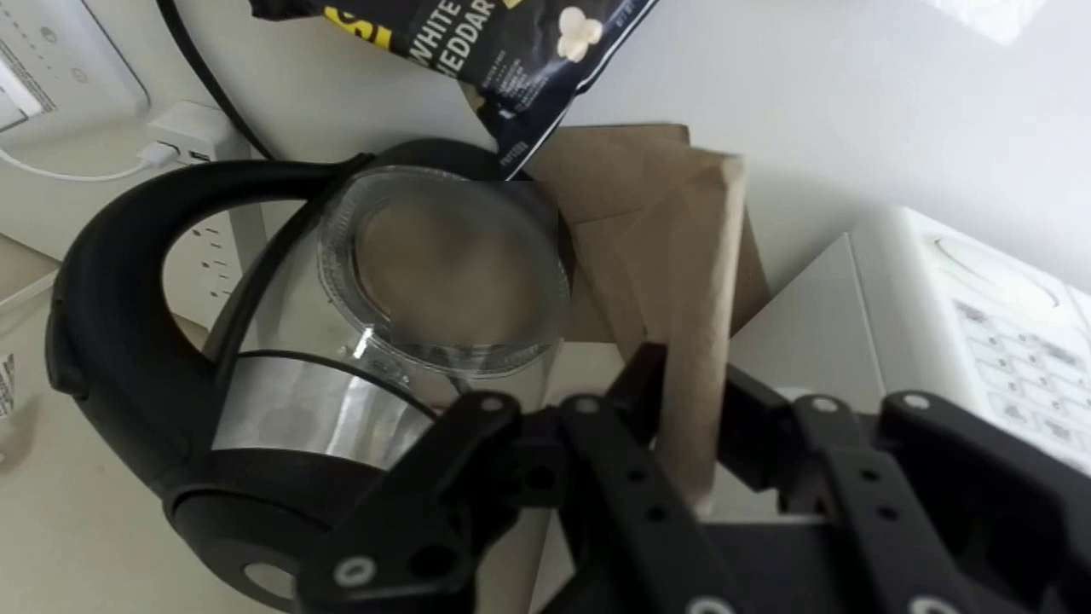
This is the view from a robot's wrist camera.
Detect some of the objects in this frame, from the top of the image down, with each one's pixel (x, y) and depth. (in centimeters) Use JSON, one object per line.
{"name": "white power strip", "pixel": [58, 53], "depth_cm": 35.0}
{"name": "black popcorn bag", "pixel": [520, 65], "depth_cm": 25.5}
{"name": "black power cord", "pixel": [200, 67], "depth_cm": 35.0}
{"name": "white usb charger", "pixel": [189, 133], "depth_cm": 35.7}
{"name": "white cable", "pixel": [157, 155], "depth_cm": 36.5}
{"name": "white power strip", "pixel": [204, 268], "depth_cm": 43.4}
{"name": "electric glass kettle", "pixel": [409, 279], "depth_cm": 36.2}
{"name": "white microwave", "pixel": [903, 299], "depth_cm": 26.2}

